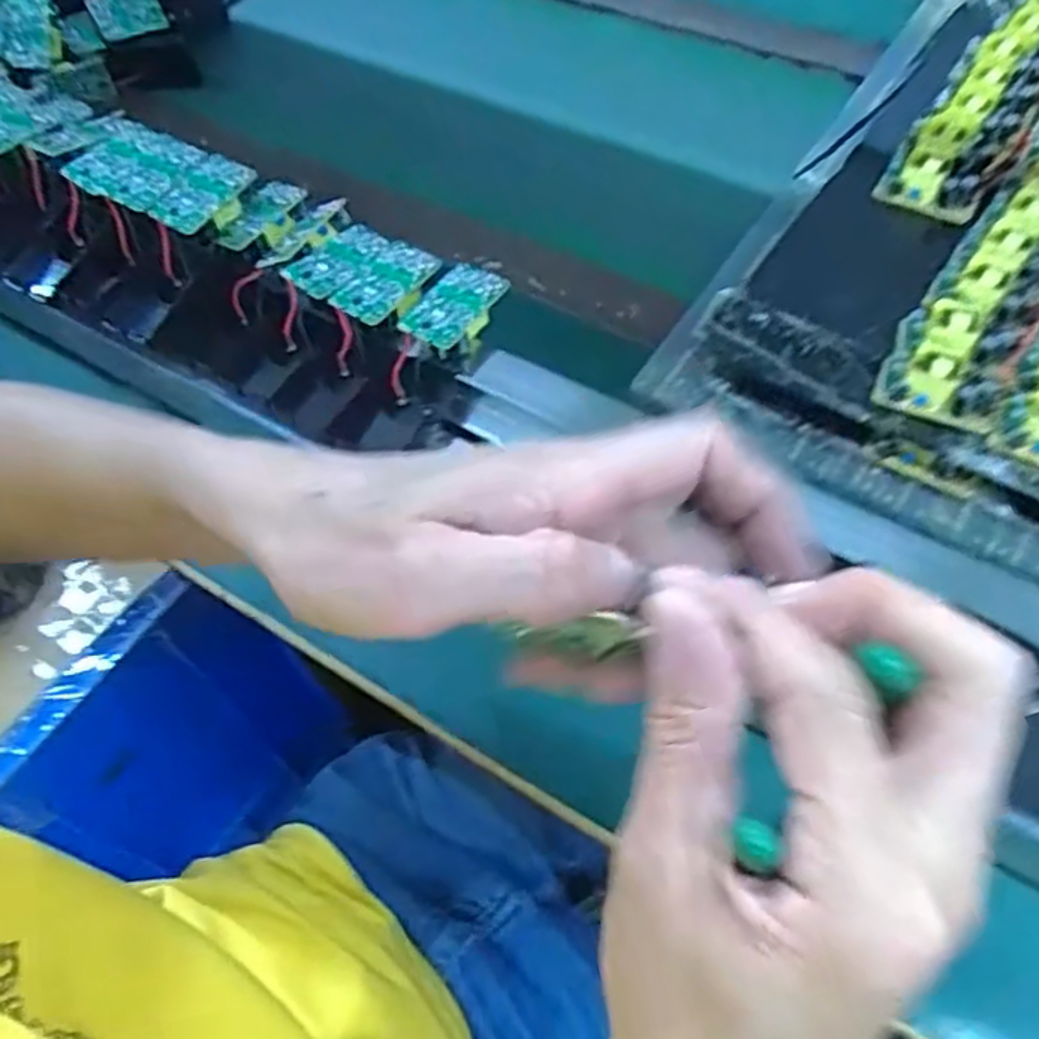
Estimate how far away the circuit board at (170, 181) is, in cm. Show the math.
Edges: (61, 172), (255, 177)
Actual span ≈ 12.5 cm
Apparent span = √((255 - 61)² + (177 - 172)²) = 194 px
Focal length ≈ 880 px
Distance = focal length · actual span / apparent span = 880 · 12.5 / 194 = 56.7 cm
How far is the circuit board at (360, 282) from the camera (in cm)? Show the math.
Edges: (281, 274), (440, 261)
Actual span ≈ 9.7 cm
Apparent span = √((440 - 281)² + (274 - 261)²) = 160 px
Distance = focal length · actual span / apparent span = 880 · 9.7 / 160 = 53.4 cm
